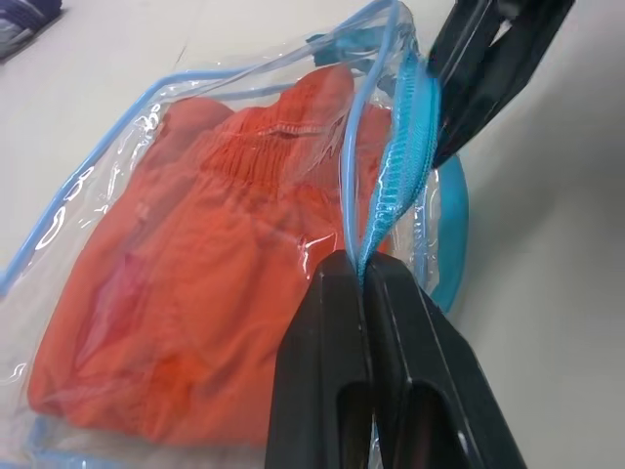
Is the spot at (89,345) less than 37 centimeters out from the lens?
yep
Give me the difference in range between the spot at (467,18) and the spot at (332,281), the first being farther.
The gap is 4 centimeters.
From the camera's point of view, which is nearer: the spot at (437,112) or the spot at (511,246)?
the spot at (437,112)
